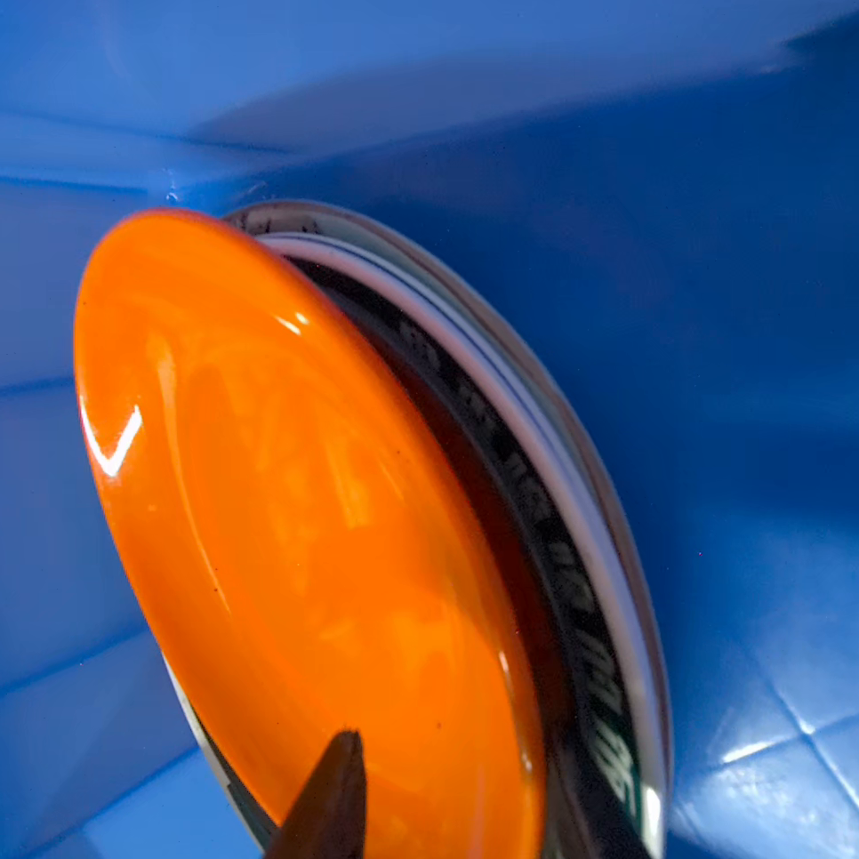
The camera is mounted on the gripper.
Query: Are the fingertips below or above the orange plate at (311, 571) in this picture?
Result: below
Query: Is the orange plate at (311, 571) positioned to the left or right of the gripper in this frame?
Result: left
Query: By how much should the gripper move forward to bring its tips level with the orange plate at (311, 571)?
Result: 48 mm
